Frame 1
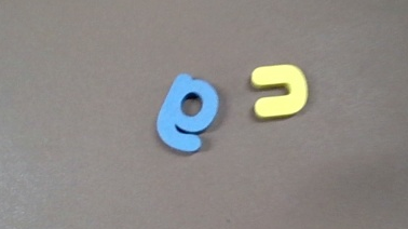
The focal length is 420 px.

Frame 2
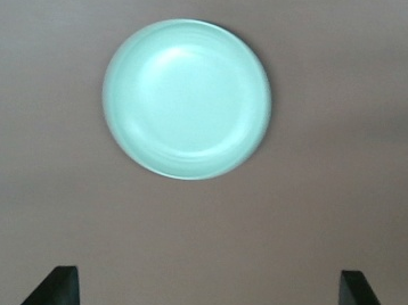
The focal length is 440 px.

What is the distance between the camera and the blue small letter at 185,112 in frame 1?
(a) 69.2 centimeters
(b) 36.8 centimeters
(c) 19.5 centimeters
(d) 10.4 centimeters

c

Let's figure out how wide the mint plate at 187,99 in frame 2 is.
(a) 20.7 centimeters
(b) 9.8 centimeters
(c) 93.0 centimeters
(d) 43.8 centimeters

a

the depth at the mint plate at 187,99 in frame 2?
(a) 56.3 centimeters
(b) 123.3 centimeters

a

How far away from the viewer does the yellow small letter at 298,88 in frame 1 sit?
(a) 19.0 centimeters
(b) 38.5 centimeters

a

